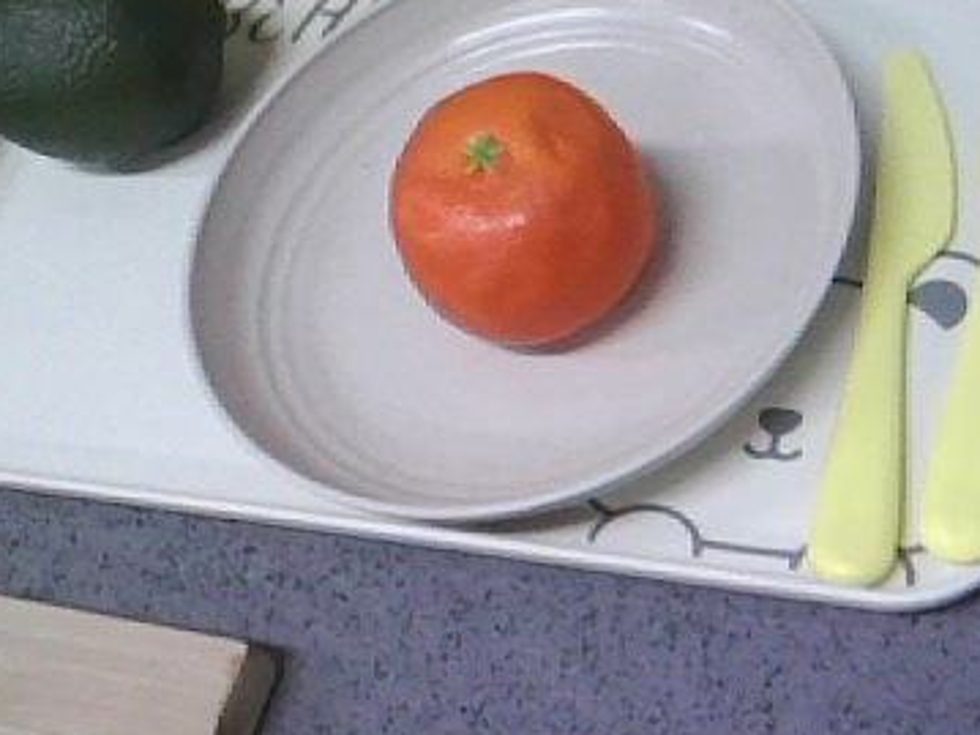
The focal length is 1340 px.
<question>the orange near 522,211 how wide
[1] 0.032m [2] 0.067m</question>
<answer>2</answer>
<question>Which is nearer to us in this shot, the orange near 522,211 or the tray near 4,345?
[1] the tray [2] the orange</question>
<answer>2</answer>
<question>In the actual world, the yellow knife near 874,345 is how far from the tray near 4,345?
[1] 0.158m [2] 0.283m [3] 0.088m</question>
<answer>2</answer>
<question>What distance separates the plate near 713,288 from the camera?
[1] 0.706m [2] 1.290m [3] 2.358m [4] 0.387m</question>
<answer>4</answer>
